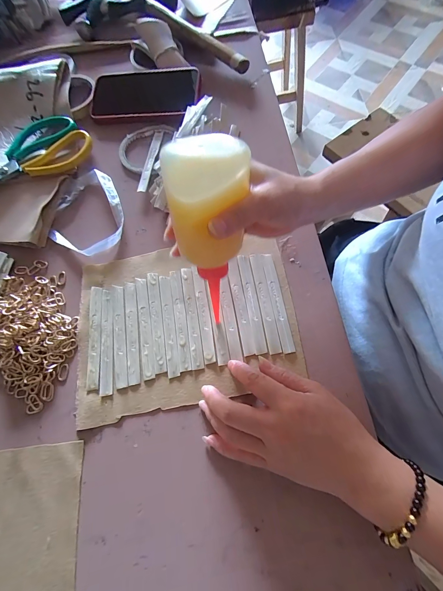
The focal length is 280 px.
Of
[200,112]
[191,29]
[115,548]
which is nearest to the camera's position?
[115,548]

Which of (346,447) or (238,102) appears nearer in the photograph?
(346,447)

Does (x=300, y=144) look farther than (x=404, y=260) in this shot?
Yes

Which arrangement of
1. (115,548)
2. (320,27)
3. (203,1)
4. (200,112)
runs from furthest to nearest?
1. (320,27)
2. (203,1)
3. (200,112)
4. (115,548)

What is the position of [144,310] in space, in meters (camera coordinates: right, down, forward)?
(-0.088, 0.017, 0.319)

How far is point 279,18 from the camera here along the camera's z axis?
82.9 centimetres

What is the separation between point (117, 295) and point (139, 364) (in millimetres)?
86

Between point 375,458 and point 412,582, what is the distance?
0.107 meters

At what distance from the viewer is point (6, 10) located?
1.601 feet

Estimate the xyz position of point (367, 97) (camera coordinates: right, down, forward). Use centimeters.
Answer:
(68.6, -92.5, 131.2)

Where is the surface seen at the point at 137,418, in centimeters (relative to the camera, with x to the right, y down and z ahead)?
(-8.5, 12.4, 28.2)

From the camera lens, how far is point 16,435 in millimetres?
286

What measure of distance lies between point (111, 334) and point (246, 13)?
0.594 meters

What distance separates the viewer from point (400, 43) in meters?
1.382

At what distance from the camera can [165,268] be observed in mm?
335

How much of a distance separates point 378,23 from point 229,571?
217.7 cm

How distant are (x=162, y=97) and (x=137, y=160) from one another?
0.151 meters

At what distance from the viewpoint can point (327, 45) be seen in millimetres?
1430

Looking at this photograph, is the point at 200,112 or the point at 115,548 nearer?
the point at 115,548

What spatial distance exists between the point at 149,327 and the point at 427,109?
37.5 cm

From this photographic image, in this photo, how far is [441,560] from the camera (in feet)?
0.644

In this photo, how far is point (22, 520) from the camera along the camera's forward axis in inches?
10.16

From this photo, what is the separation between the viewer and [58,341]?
0.308 meters
